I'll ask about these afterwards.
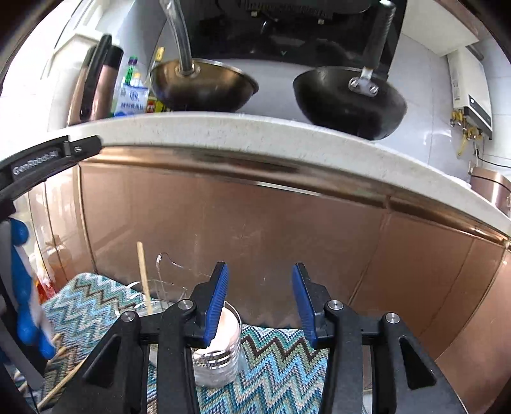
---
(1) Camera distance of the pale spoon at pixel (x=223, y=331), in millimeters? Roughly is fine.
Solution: 163 mm
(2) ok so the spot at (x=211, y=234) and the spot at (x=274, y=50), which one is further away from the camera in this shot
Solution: The spot at (x=274, y=50)
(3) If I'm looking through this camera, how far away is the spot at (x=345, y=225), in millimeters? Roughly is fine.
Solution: 254 mm
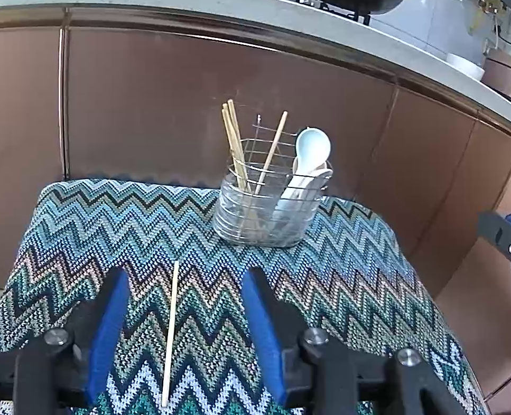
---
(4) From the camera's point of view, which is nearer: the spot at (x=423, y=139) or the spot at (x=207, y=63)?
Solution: The spot at (x=207, y=63)
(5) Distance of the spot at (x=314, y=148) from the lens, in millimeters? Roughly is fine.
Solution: 432 mm
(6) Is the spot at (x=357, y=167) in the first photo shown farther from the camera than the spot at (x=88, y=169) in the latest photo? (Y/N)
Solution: N
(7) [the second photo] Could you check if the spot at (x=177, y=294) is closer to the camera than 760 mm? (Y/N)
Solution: Y
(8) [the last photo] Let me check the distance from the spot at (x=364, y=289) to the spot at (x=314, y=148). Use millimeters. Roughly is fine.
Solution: 217 mm
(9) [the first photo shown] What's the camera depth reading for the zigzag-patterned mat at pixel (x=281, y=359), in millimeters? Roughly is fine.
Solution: 247 mm
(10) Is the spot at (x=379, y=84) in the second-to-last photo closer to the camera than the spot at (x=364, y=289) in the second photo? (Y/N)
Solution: Y
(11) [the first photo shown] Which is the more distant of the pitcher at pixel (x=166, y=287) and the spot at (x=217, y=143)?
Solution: The pitcher at pixel (x=166, y=287)
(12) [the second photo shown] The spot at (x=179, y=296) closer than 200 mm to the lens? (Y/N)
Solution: N
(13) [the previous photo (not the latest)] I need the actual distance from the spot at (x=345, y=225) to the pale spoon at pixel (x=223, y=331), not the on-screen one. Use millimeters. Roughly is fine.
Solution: 203 mm
